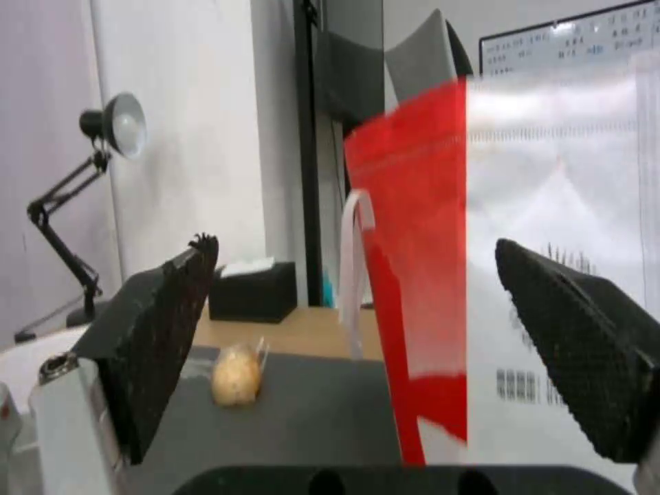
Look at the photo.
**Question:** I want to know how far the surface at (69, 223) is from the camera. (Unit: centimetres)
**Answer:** 109.0 cm.

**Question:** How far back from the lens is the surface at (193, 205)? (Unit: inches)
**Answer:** 39.4 in.

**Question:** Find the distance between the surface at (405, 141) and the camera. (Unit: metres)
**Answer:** 0.229 m.

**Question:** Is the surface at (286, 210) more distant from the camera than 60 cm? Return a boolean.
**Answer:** True

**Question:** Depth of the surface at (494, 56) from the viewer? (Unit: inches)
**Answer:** 102.3 in.

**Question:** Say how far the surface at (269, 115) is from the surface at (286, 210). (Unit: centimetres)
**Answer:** 22.3 cm.

